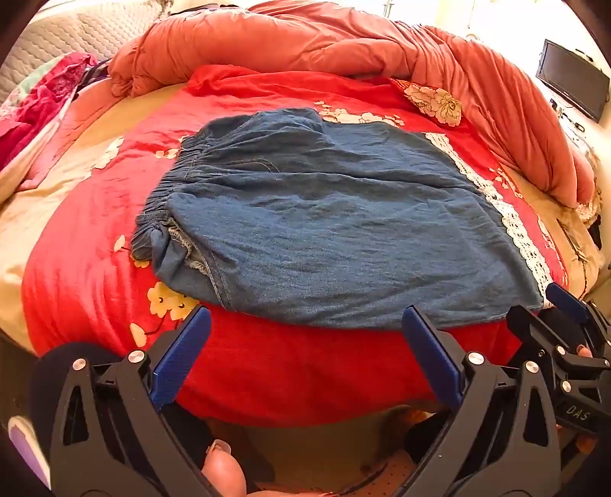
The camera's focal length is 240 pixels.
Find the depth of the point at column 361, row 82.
roughly 0.508 m
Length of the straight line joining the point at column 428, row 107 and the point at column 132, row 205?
roughly 0.639 m
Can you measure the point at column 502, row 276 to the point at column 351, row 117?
roughly 0.381 m
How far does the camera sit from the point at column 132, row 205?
roughly 0.203 m
